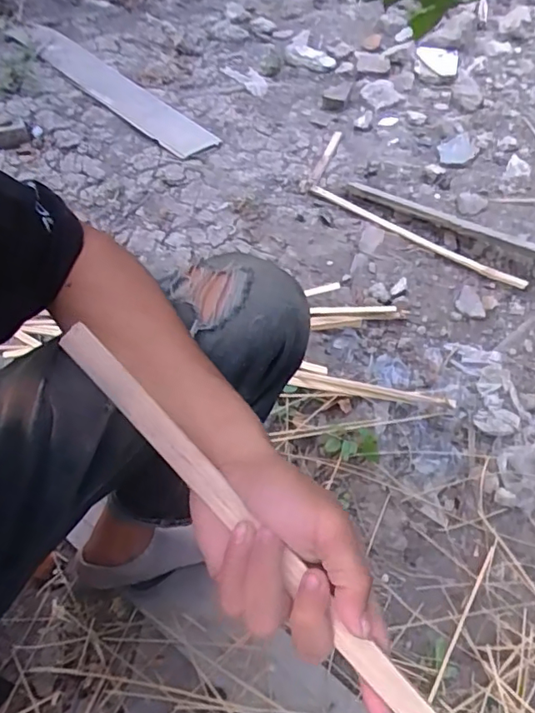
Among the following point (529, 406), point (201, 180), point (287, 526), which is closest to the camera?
point (287, 526)

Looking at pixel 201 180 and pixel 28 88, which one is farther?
pixel 28 88

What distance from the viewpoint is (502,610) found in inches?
29.80

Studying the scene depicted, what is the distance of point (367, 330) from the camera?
3.352 feet

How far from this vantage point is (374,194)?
3.925ft

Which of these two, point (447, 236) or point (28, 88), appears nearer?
point (447, 236)

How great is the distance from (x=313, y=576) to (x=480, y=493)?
636mm

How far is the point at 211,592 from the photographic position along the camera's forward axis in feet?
2.44

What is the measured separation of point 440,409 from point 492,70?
0.98 metres

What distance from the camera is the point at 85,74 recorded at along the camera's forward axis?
1.45m

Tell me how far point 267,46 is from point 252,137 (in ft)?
1.23

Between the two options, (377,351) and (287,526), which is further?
(377,351)

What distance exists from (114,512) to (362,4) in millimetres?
1538

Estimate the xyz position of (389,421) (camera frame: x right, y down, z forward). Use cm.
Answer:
(20.2, 10.8, 90.9)

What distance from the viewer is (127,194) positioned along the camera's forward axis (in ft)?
3.94

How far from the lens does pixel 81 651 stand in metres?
0.71

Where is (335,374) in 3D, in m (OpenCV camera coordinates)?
(0.120, 0.032, 0.970)

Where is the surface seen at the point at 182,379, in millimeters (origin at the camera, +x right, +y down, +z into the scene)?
(-57, 15, 364)

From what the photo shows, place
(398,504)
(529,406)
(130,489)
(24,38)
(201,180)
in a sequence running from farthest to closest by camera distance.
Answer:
1. (24,38)
2. (201,180)
3. (529,406)
4. (398,504)
5. (130,489)

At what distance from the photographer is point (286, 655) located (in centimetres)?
71.6

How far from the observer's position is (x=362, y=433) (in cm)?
88.6

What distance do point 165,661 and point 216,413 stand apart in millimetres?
523

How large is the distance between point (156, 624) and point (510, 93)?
1.39 metres
